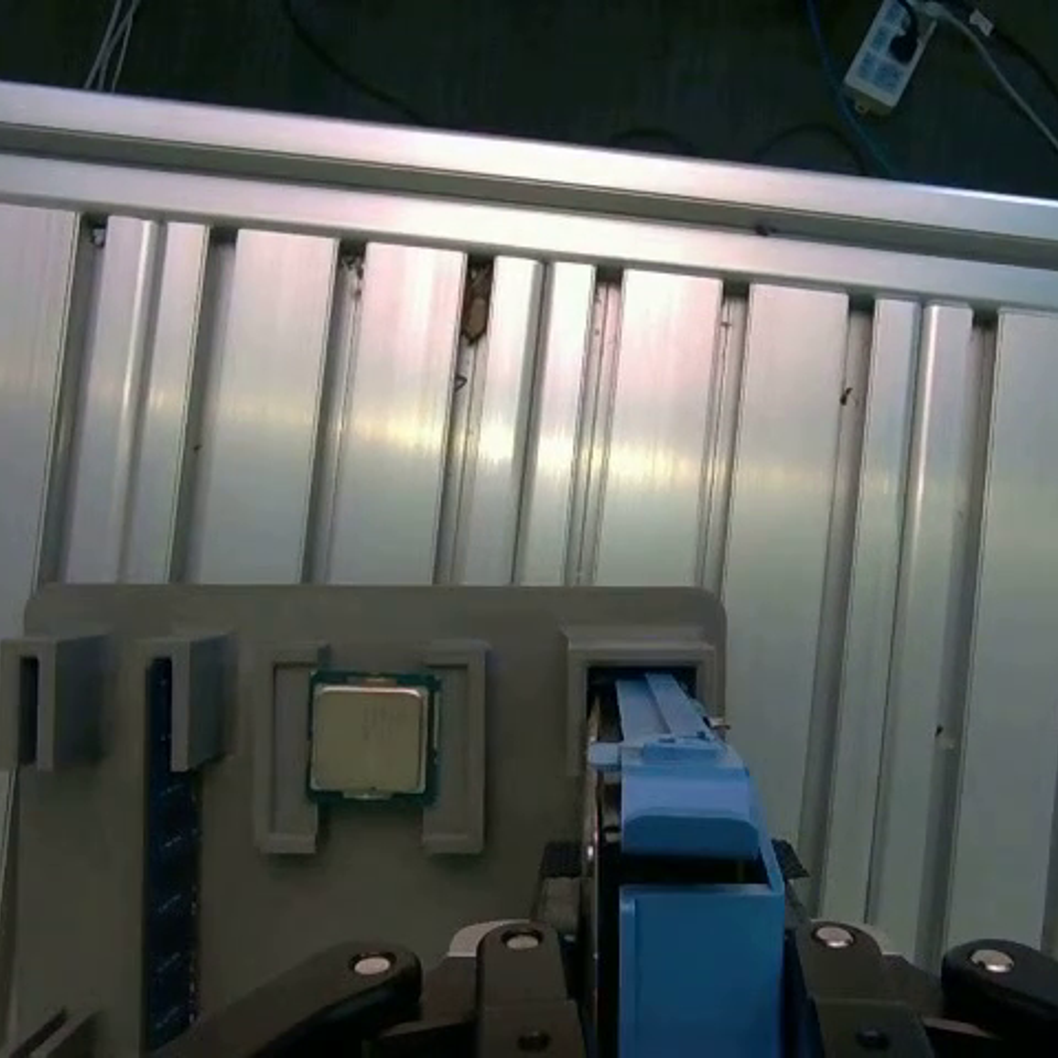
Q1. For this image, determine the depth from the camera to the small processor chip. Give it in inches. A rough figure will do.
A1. 10

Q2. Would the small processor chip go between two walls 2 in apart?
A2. Yes

